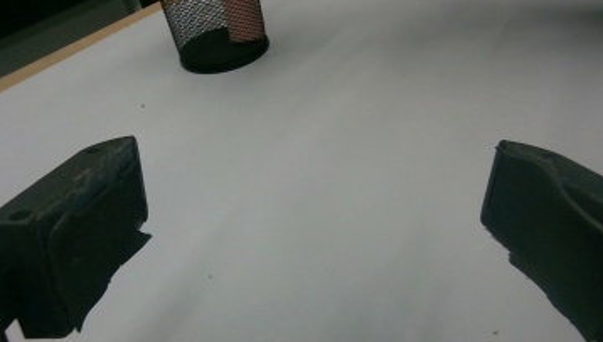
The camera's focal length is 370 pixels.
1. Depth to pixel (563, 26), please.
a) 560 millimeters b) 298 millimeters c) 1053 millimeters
b
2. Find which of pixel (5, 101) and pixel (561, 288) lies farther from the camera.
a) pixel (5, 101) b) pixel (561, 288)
a
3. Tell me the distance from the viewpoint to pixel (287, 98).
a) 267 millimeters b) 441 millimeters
a
